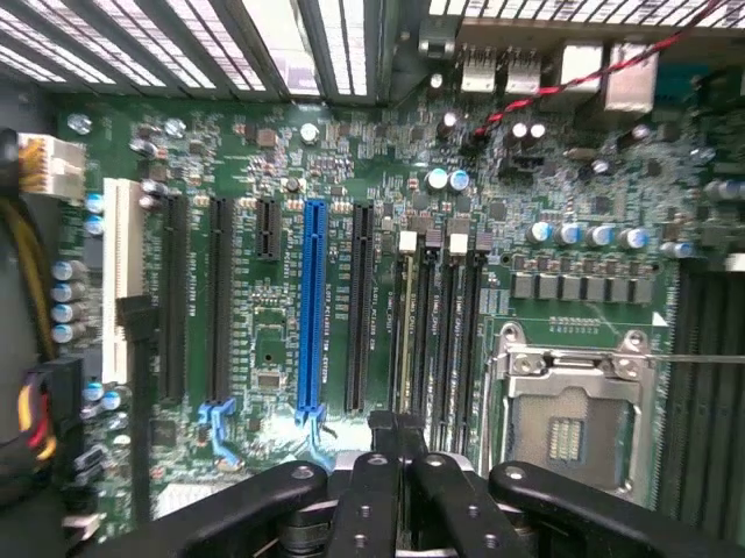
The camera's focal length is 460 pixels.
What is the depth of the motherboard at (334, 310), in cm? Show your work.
Physical span: about 26.5 cm
Endpoints: (85, 316), (676, 303)
Span in the image = sqrt((676 - 85)^2 + (316 - 303)^2) = 591 px
Distance = focal length * physical span / span in the image = 460 * 26.5 / 591 = 20.6 cm
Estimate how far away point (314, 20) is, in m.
0.125
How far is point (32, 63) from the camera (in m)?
0.167
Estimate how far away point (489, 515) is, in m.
0.083
